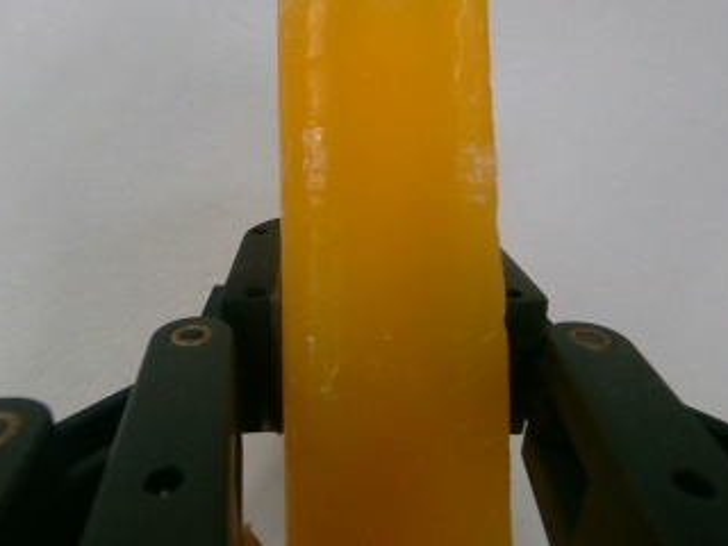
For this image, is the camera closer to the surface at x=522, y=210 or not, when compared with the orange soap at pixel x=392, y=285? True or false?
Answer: false
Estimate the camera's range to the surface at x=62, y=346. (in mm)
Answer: 148
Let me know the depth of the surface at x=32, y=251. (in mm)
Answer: 152
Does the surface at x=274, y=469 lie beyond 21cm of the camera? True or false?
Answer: false
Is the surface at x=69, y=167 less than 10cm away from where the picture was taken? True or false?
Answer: false
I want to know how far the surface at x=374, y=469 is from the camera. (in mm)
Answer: 73
